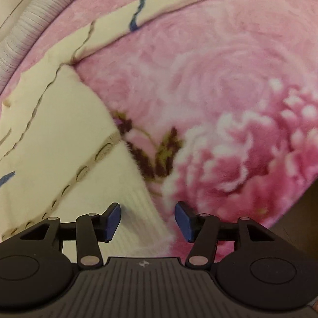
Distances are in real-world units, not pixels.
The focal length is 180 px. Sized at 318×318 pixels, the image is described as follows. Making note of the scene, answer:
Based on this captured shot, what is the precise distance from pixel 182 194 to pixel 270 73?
151mm

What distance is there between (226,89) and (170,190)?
0.112 m

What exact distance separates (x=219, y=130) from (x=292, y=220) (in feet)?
0.347

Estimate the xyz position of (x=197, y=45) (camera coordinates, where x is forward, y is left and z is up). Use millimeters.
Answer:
(192, -50, 142)

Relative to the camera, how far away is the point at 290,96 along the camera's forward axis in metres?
0.132

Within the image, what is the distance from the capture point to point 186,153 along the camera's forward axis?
16.6 cm

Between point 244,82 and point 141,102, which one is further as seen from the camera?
point 141,102

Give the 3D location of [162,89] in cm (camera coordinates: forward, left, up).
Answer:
(19.5, -0.4, 7.8)

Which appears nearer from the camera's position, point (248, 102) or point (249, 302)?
point (249, 302)

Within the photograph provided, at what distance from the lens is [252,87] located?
15.1 centimetres

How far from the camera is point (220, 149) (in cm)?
15.4

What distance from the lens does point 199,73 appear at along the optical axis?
18.2cm

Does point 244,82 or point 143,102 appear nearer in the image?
point 244,82

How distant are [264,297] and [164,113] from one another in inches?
6.92

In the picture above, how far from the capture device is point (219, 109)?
163 millimetres

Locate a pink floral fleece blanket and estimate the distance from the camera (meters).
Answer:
(231, 102), 0.158 meters

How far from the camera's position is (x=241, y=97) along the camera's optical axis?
6.10 inches

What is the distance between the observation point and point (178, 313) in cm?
3.4
